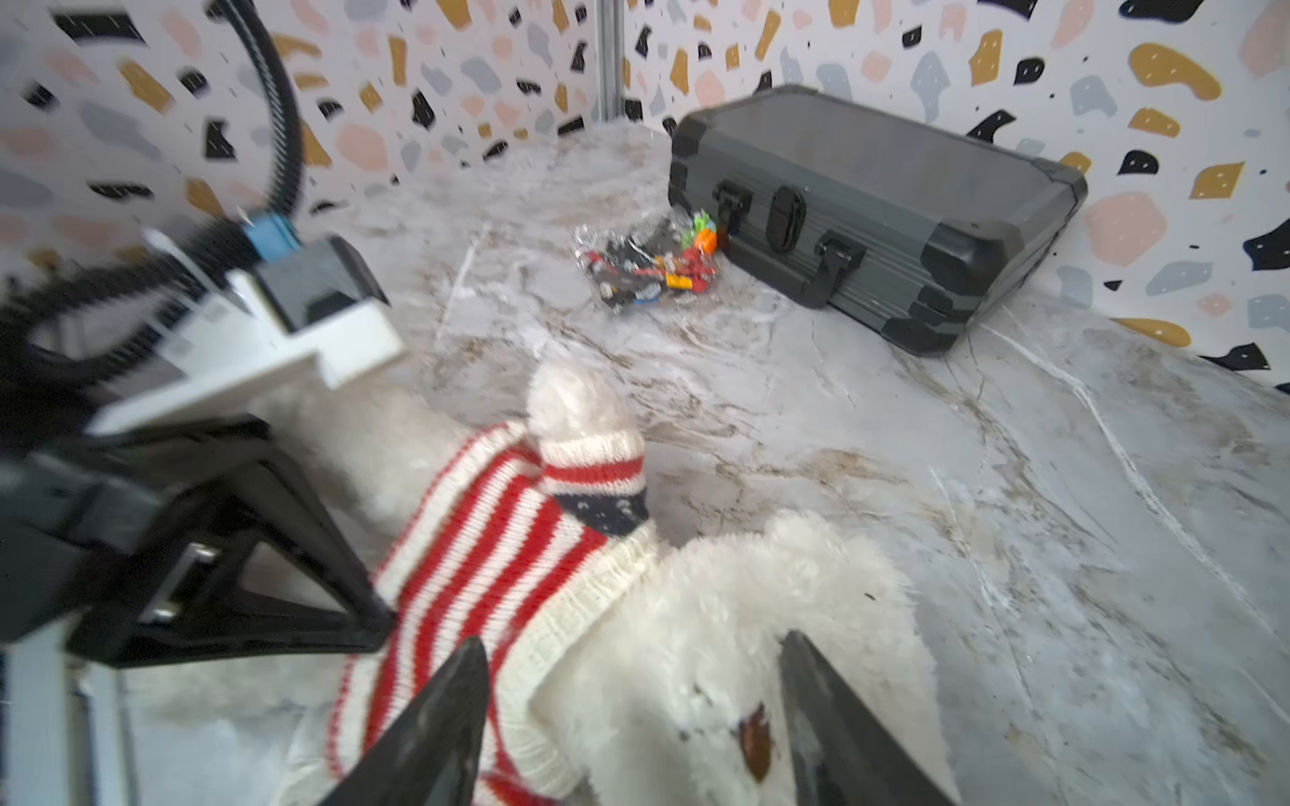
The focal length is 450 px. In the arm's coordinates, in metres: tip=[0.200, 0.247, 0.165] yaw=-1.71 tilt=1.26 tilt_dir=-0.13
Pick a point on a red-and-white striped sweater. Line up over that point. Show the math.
Red-and-white striped sweater: pixel (499, 566)
Spot straight below the gripper: (634, 727)
Gap right in the picture ≈ -0.051 m
Gap up in the picture ≈ 0.050 m
Picture right, in the arm's axes = (cos(yaw), sin(yaw)) = (cos(-1.71), sin(-1.71)) = (-0.139, -0.990)
Picture up, in the arm's axes = (-sin(yaw), cos(yaw)) = (0.990, -0.139)
Move = gap right * picture right + gap up * picture up = -0.051 * (-0.139, -0.990) + 0.050 * (0.990, -0.139) = (0.057, 0.044) m
Target = tip + move = (0.200, 0.247) + (0.057, 0.044) = (0.257, 0.291) m
Length of the move = sqrt(0.057^2 + 0.044^2) = 0.072 m
Lined up before the move (within 0.02 m)? 0.072 >= 0.02, so no
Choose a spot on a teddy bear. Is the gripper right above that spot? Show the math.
Teddy bear: pixel (629, 631)
Spot straight below the gripper: (634, 727)
Gap right in the picture ≈ -0.001 m
Gap up in the picture ≈ 0.023 m
Picture right, in the arm's axes = (cos(yaw), sin(yaw)) = (cos(-1.71), sin(-1.71)) = (-0.139, -0.990)
Picture up, in the arm's axes = (-sin(yaw), cos(yaw)) = (0.990, -0.139)
Move = gap right * picture right + gap up * picture up = -0.001 * (-0.139, -0.990) + 0.023 * (0.990, -0.139) = (0.023, -0.002) m
Target = tip + move = (0.200, 0.247) + (0.023, -0.002) = (0.223, 0.245) m
Length of the move = sqrt(0.023^2 + (-0.002)^2) = 0.023 m
Lined up (within 0.02 m)? 0.023 >= 0.02, so no
